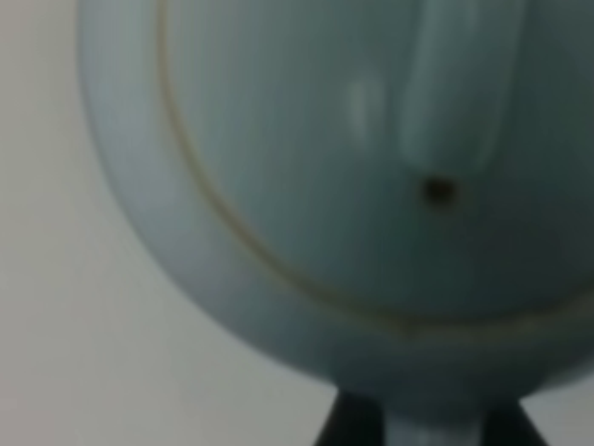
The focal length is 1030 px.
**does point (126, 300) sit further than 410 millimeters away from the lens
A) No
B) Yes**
A)

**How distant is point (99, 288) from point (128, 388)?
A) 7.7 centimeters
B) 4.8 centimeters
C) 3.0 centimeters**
C)

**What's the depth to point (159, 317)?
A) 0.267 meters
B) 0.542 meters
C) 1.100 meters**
A)

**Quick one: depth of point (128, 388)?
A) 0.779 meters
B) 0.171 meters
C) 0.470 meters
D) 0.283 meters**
D)

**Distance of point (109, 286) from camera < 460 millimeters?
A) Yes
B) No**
A)

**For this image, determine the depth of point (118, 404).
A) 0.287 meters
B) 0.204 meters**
A)

